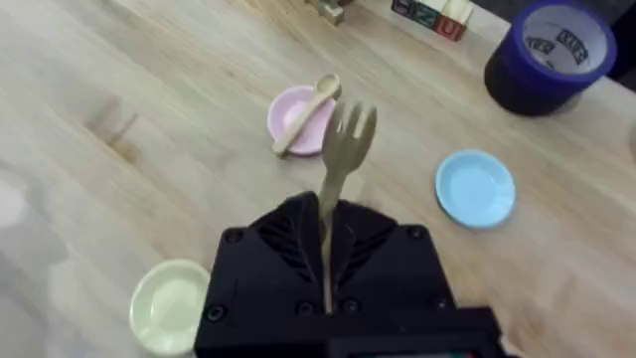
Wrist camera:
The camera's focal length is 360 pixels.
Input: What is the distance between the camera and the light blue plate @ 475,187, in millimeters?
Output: 373 millimeters
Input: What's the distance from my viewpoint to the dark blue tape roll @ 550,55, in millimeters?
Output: 404 millimeters
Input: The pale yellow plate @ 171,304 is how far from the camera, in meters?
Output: 0.333 meters
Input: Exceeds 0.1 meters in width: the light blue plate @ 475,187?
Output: no
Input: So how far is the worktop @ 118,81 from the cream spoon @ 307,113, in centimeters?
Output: 22.1 centimeters
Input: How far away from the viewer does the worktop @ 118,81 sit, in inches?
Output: 16.2 inches
